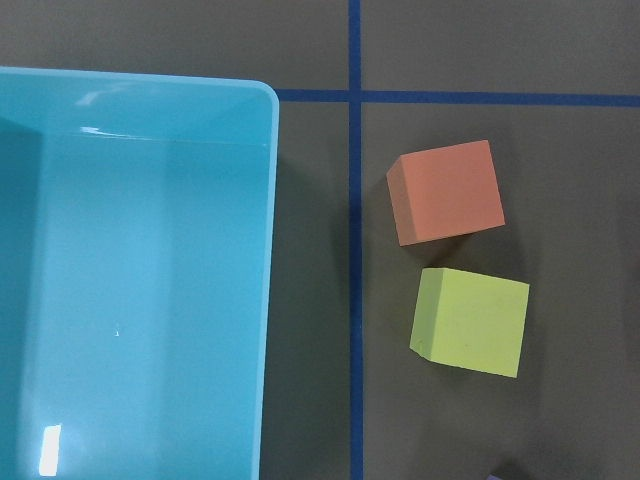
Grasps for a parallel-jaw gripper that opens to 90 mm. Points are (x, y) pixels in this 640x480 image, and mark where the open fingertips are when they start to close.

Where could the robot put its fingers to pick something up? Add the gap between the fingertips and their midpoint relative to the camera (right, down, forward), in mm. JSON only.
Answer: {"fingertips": [[407, 146], [469, 247]], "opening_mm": 89, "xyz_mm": [89, -34, 348]}

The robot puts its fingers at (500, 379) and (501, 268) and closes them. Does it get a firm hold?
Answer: Yes

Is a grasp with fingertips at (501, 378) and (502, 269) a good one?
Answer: Yes

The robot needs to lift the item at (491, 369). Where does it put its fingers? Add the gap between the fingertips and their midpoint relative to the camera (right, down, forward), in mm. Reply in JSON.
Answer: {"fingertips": [[434, 370], [473, 261]], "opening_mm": 85, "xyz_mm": [99, 54, 344]}

